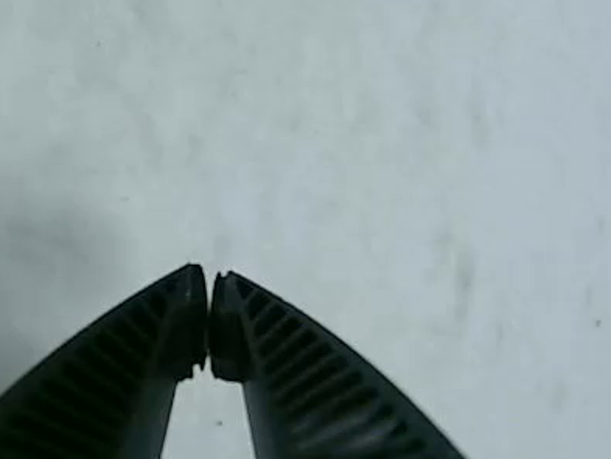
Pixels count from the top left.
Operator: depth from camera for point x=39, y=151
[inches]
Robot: 6 inches
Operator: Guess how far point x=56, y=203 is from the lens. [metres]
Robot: 0.15 metres
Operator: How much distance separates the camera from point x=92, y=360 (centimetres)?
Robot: 11 centimetres
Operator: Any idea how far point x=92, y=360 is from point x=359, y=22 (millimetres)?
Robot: 125 millimetres
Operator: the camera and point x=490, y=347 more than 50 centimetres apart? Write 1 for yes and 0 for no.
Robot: 0
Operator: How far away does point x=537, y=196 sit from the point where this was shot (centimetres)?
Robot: 22 centimetres
